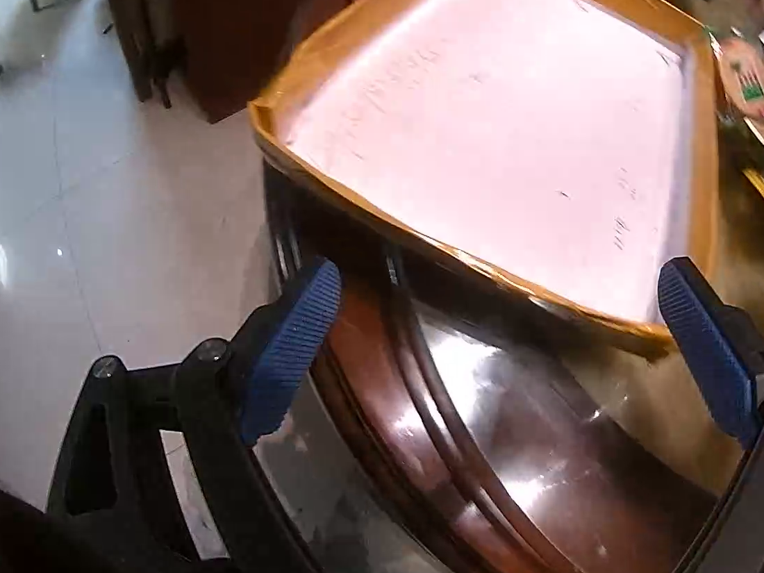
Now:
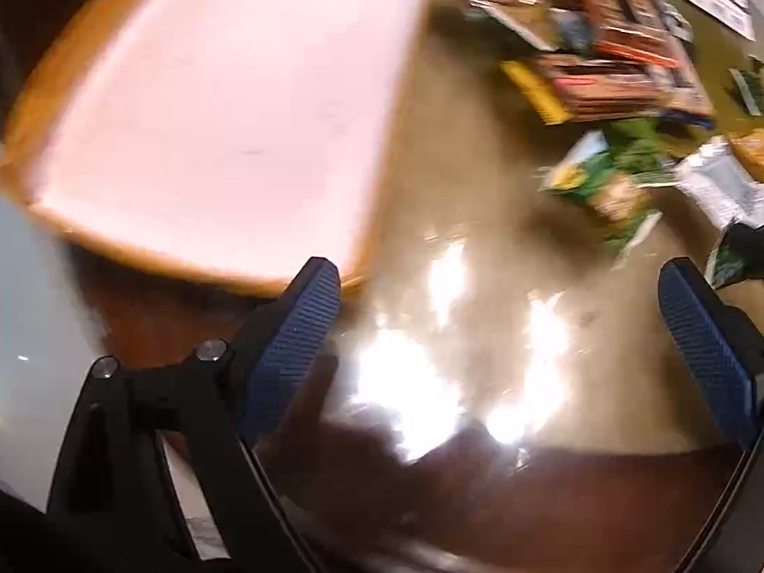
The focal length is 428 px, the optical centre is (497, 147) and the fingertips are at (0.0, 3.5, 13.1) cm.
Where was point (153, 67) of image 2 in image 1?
[434, 71]
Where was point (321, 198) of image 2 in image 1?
[620, 253]
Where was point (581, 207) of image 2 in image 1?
out of view
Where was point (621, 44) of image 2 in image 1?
out of view
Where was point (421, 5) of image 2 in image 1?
[694, 101]
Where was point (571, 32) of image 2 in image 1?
out of view
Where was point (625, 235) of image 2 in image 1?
out of view
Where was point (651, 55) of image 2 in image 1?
out of view
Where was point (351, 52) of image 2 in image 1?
[639, 126]
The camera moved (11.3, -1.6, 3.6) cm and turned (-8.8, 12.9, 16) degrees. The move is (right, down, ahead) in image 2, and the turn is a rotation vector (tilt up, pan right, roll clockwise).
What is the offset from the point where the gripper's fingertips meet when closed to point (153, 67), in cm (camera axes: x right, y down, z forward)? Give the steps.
Match in image 1: (434, 71)
Lens distortion: too large to triangulate
Estimated depth: about 20.8 cm
Right of the camera: about -22.5 cm
Down from the camera: about -5.2 cm
From the fingertips = (right, down, depth) - fingertips = (-22.5, -5.2, 20.8) - (0.0, 3.5, 13.1) = (-22.5, -8.7, 7.7) cm
Between the fingers? no
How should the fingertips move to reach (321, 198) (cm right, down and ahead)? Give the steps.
Match in image 1: (620, 253)
Lens distortion: too large to triangulate
Estimated depth: about 20.0 cm
Right of the camera: about -8.8 cm
Down from the camera: about 2.6 cm
From the fingertips = (right, down, depth) - fingertips = (-8.8, 2.6, 20.0) - (0.0, 3.5, 13.1) = (-8.8, -0.9, 6.9) cm
Between the fingers? no
